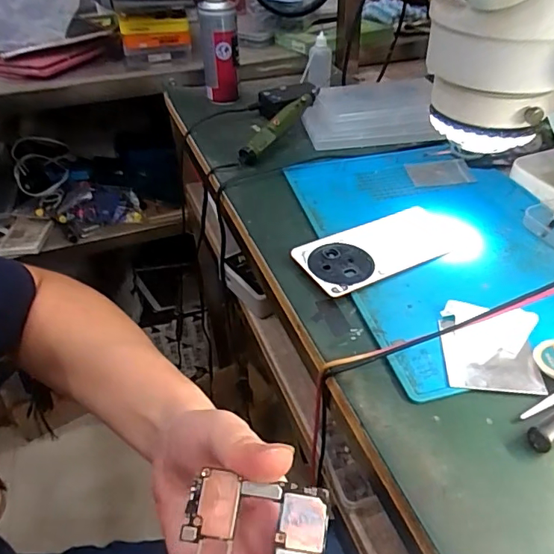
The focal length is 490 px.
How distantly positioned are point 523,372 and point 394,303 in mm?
112

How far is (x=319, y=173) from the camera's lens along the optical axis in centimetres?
58.4

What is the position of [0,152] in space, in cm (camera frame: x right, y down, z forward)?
(-59.0, -26.6, 108.2)

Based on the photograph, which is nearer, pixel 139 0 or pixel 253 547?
pixel 253 547

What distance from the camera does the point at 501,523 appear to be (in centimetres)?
27.1

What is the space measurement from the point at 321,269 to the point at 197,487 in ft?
0.860

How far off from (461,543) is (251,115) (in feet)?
1.982

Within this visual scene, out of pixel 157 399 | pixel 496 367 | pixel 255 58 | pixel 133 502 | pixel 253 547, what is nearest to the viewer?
pixel 253 547

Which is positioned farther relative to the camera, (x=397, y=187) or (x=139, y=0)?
(x=139, y=0)

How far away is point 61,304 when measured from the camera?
38.7 centimetres

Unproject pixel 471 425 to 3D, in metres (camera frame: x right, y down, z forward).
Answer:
(0.130, 0.100, 0.320)

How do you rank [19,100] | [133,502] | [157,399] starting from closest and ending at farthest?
1. [157,399]
2. [19,100]
3. [133,502]

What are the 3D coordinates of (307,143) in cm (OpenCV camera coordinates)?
(4.2, -17.8, 65.5)

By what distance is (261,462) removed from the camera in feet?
0.646

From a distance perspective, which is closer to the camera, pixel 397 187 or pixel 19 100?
pixel 397 187

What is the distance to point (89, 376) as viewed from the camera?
355 mm

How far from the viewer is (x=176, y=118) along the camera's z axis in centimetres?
72.9

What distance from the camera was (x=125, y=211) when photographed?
93.8 centimetres

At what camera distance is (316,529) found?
196 mm

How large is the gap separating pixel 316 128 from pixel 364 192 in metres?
0.137

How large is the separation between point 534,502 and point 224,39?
656 millimetres

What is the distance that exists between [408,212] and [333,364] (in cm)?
21.7

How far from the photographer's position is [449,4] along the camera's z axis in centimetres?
33.0
